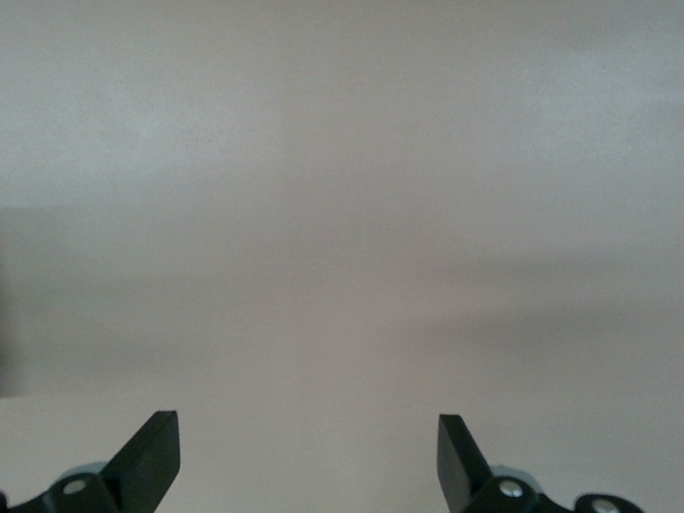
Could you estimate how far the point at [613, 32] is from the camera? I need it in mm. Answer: 512
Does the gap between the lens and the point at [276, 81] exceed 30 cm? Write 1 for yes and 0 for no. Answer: 1
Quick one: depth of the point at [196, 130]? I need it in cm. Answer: 53.1
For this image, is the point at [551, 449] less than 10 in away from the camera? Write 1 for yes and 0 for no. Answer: 0
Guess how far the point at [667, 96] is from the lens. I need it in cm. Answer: 52.4
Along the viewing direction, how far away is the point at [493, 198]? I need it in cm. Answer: 54.5
